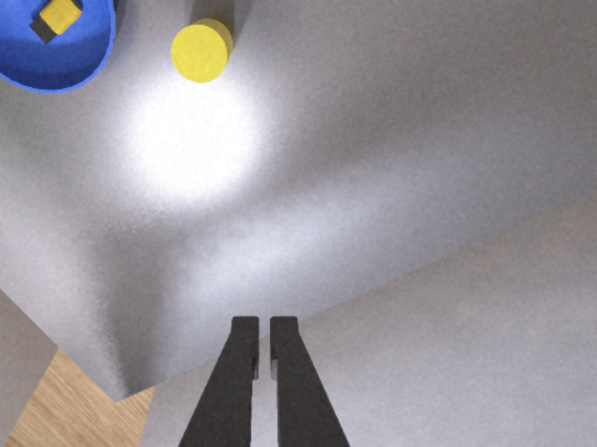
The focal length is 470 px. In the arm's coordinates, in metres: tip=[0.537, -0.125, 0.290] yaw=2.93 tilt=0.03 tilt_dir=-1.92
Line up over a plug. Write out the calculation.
Plug: at (55, 19)
Spot straight below the gripper: (264, 89)
Gap right in the image ≈ -0.187 m
Gap up in the image ≈ 0.064 m
Image right, in the arm's axes = (cos(yaw), sin(yaw)) = (cos(2.93), sin(2.93)) = (-0.978, 0.210)
Image up, in the arm's axes = (-sin(yaw), cos(yaw)) = (-0.210, -0.978)
Move = gap right * image right + gap up * image up = -0.187 * (-0.978, 0.210) + 0.064 * (-0.210, -0.978) = (0.169, -0.102) m
Goal = tip + move = (0.537, -0.125) + (0.169, -0.102) = (0.706, -0.227) m
Length of the move = sqrt(0.169^2 + (-0.102)^2) = 0.197 m
Lined up to begin with (within 0.02 m)? 0.197 >= 0.02, so no
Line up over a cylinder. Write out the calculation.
Cylinder: at (202, 50)
Spot straight below the gripper: (264, 89)
Gap right in the image ≈ -0.050 m
Gap up in the image ≈ 0.046 m
Image right, in the arm's axes = (cos(yaw), sin(yaw)) = (cos(2.93), sin(2.93)) = (-0.978, 0.210)
Image up, in the arm's axes = (-sin(yaw), cos(yaw)) = (-0.210, -0.978)
Move = gap right * image right + gap up * image up = -0.050 * (-0.978, 0.210) + 0.046 * (-0.210, -0.978) = (0.039, -0.055) m
Goal = tip + move = (0.537, -0.125) + (0.039, -0.055) = (0.576, -0.180) m
Length of the move = sqrt(0.039^2 + (-0.055)^2) = 0.067 m
Lined up to begin with (within 0.02 m)? 0.067 >= 0.02, so no
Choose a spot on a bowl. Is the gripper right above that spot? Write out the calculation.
Bowl: at (27, 51)
Spot straight below the gripper: (264, 89)
Gap right in the image ≈ -0.222 m
Gap up in the image ≈ 0.036 m
Image right, in the arm's axes = (cos(yaw), sin(yaw)) = (cos(2.93), sin(2.93)) = (-0.978, 0.210)
Image up, in the arm's axes = (-sin(yaw), cos(yaw)) = (-0.210, -0.978)
Move = gap right * image right + gap up * image up = -0.222 * (-0.978, 0.210) + 0.036 * (-0.210, -0.978) = (0.210, -0.082) m
Goal = tip + move = (0.537, -0.125) + (0.210, -0.082) = (0.747, -0.207) m
Length of the move = sqrt(0.210^2 + (-0.082)^2) = 0.225 m
Lined up (within 0.02 m)? 0.225 >= 0.02, so no
